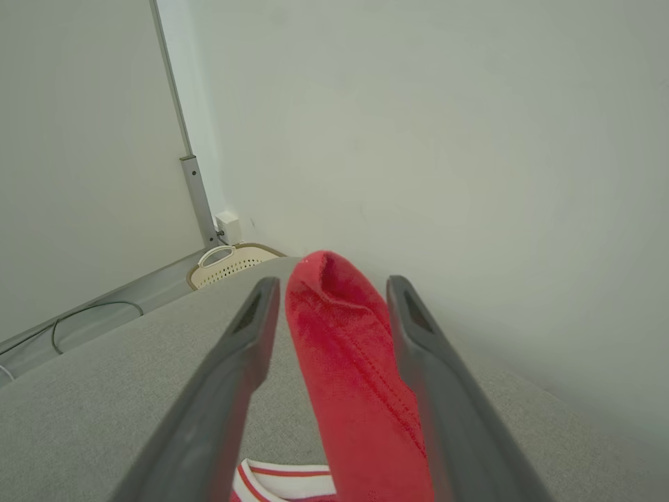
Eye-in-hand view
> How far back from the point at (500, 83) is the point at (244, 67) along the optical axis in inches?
12.6 in.
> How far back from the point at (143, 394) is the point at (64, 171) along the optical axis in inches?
19.1 in.
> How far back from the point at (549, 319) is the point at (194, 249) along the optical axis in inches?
26.9 in.
